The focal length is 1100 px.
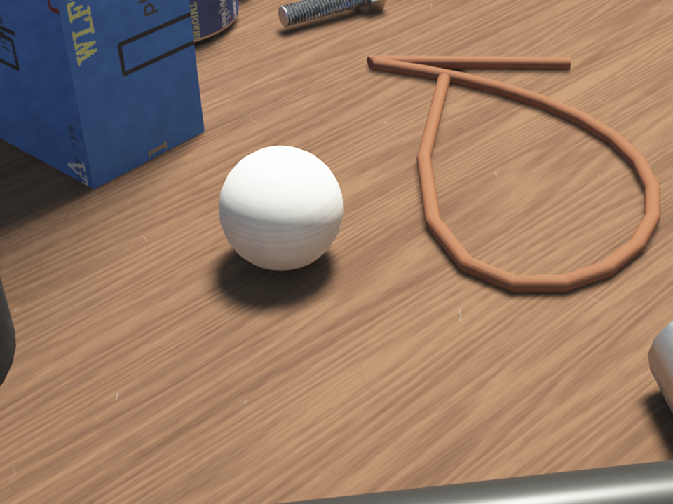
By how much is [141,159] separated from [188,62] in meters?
0.041

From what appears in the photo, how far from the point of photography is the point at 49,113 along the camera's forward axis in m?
0.397

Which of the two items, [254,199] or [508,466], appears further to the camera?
[254,199]

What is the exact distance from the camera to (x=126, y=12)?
1.252 feet

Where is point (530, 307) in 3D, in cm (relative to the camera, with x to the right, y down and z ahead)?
(6.0, 1.7, 33.8)

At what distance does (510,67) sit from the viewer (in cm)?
46.6

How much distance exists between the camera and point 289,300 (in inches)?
13.57

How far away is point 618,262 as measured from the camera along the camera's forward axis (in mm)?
347

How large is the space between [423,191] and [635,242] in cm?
7.5

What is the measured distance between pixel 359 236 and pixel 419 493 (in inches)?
5.49

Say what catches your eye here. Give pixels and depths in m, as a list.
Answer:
- ball [280, 208]: 0.331 m

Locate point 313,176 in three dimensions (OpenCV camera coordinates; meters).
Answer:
(-0.007, -0.023, 0.337)

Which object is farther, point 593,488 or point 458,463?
point 458,463

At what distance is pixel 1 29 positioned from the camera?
392 millimetres

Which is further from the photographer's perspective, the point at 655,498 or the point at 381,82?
the point at 381,82

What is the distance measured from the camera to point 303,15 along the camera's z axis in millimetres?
503

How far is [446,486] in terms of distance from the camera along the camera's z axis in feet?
0.818
